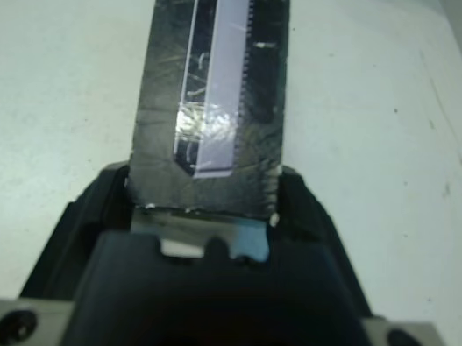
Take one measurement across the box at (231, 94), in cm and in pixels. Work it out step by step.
Actual size: about 5.4 cm
Edges: (141, 88), (284, 99)
Size in pixels = sqrt((284 - 141)^2 + (99 - 88)^2) = 143 px
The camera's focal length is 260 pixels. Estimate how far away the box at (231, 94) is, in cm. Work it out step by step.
Distance = focal length * actual size / size in pixels = 260 * 5.4 / 143 = 9.8 cm
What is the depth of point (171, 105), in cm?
9.7
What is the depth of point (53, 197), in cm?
10.9
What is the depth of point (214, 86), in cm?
9.8
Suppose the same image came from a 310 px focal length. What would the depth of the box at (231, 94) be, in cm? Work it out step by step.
Distance = focal length * actual size / size in pixels = 310 * 5.4 / 143 = 11.7 cm
